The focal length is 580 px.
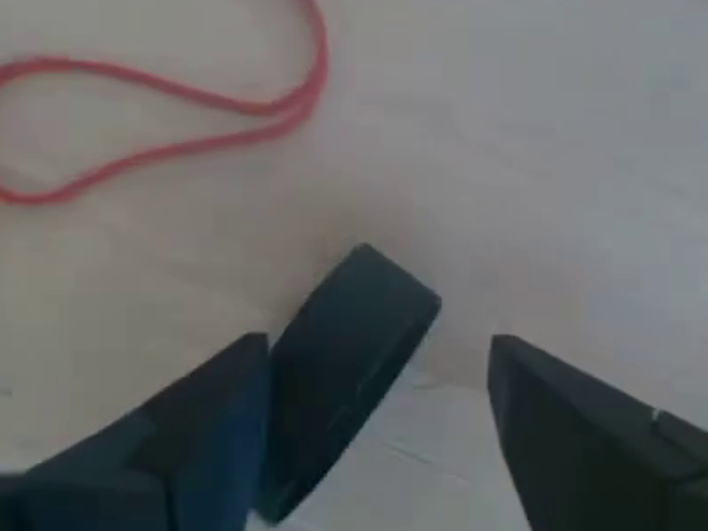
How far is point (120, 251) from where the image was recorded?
0.377 feet

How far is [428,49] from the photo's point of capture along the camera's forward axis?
11.5 centimetres

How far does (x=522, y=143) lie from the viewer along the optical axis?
4.66 inches

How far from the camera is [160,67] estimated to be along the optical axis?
0.112m

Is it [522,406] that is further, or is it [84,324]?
[84,324]

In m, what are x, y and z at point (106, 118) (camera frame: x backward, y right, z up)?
(-0.112, -0.049, 0.029)

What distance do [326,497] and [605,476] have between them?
67mm

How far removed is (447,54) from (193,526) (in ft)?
0.312

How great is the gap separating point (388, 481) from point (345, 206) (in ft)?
0.193

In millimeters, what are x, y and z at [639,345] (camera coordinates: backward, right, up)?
(-124, 59, -17)

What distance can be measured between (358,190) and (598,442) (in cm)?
6.5

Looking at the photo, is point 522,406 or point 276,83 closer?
point 522,406

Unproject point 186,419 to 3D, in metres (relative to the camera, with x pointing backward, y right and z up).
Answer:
(-0.069, -0.020, -0.019)

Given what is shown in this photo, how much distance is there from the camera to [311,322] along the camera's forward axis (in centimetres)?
10.4

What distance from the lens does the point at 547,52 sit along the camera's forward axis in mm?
117

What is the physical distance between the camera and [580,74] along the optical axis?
0.118 meters

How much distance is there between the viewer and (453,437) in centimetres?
12.3

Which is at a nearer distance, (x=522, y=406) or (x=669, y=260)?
(x=522, y=406)

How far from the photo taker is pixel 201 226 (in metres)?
0.116

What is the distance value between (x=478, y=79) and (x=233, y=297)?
0.215 feet

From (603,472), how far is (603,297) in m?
0.058
